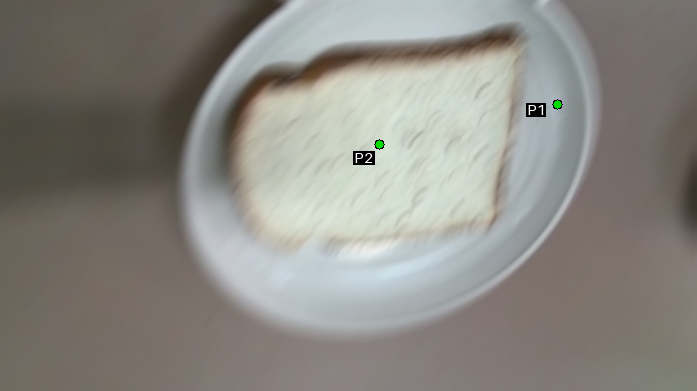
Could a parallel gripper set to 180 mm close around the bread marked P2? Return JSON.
{"answer": true}
